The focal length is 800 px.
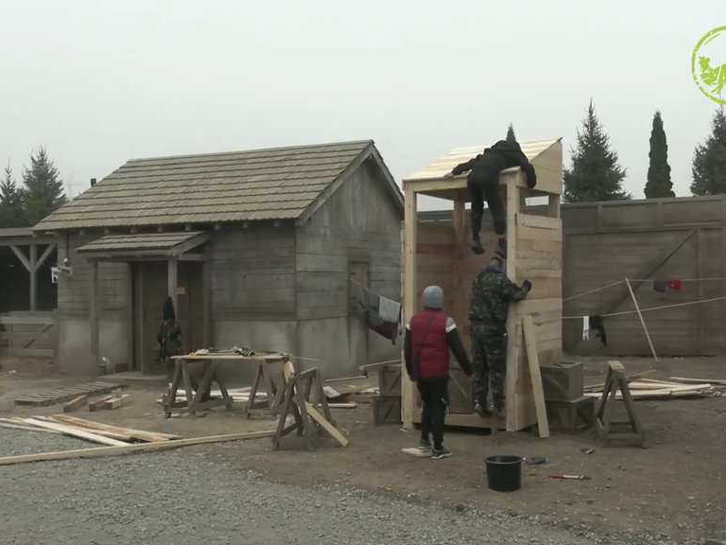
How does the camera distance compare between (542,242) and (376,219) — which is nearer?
(542,242)

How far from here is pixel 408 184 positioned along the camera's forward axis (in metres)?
10.1

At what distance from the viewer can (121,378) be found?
15.3m

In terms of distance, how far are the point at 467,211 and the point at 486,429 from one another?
5925mm

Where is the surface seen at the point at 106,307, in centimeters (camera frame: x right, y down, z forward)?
(-534, 72, 1663)

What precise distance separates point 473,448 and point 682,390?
4.50 meters

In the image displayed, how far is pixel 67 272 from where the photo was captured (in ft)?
56.5

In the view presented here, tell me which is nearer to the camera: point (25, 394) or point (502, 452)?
point (502, 452)

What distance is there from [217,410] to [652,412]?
20.5 ft

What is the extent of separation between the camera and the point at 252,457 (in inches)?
345

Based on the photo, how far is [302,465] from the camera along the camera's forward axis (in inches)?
328

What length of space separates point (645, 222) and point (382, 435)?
10501 millimetres

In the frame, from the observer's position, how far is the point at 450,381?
9.89m

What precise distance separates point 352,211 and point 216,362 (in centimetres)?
610

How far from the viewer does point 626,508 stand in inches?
253

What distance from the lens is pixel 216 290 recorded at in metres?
15.7

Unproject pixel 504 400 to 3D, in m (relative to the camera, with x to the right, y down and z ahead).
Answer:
(1.65, 1.49, 9.38)

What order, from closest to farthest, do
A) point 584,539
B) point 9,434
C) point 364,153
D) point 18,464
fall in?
1. point 584,539
2. point 18,464
3. point 9,434
4. point 364,153

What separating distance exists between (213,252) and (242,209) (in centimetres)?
107

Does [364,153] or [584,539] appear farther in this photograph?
[364,153]

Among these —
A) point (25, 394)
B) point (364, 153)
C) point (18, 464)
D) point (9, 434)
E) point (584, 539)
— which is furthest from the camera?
point (364, 153)

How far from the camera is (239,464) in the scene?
27.7 ft

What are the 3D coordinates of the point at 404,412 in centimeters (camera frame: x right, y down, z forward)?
(51, 173, 996)
